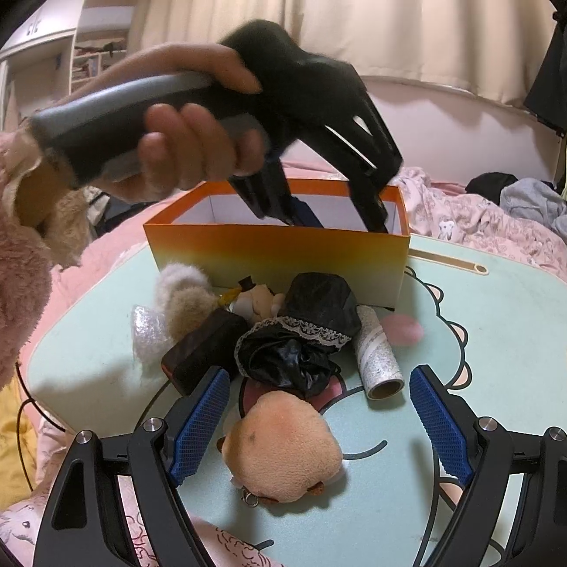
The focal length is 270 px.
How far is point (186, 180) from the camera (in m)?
0.10
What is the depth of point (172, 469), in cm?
5.7
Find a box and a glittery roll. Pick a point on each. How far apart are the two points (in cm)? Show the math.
Box: at (209, 229), depth ~ 20.6 cm
Glittery roll: at (378, 369), depth ~ 15.2 cm
Difference across the image ~ 16.0 cm
Depth difference = 20.6 - 15.2 = 5.4 cm
Distance = sqrt(difference across the image**2 + depth difference**2) = sqrt(16.0**2 + 5.4**2) = 16.9 cm
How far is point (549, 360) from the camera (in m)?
0.17
